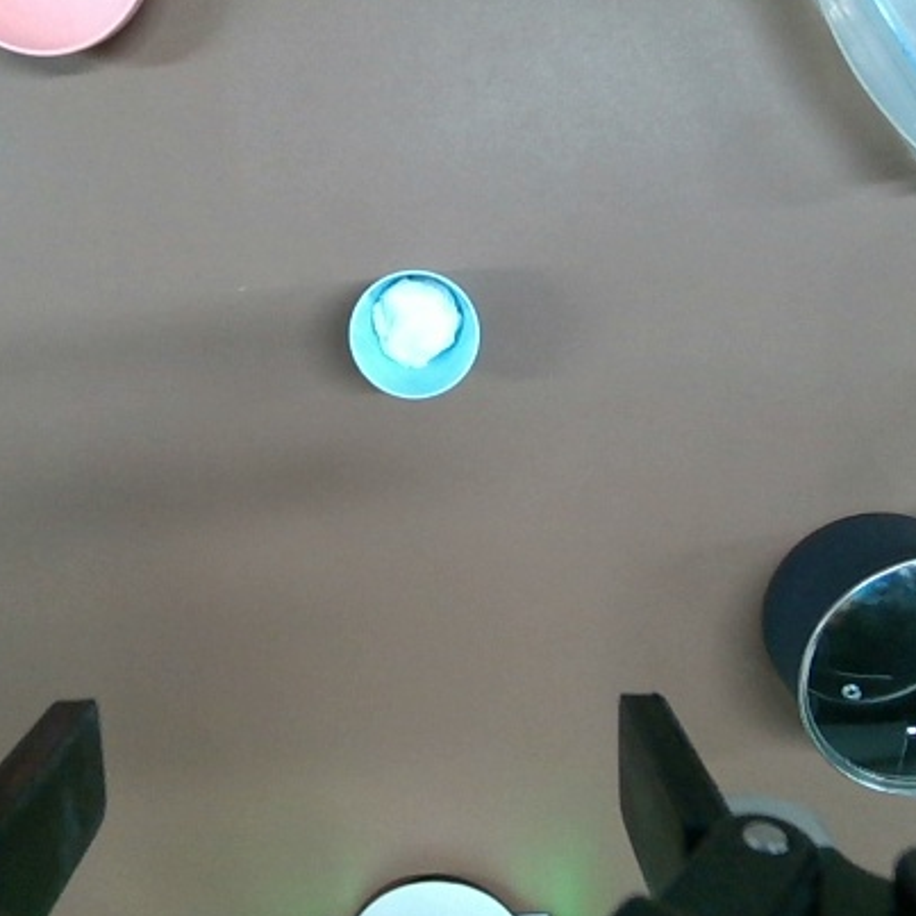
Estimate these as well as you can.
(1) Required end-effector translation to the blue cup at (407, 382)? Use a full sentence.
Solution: In gripper coordinates, the offset from the fingertips to the blue cup at (407, 382) is 0.6 cm right, 1.6 cm up and 40.1 cm forward.
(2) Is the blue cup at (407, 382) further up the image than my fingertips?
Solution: Yes.
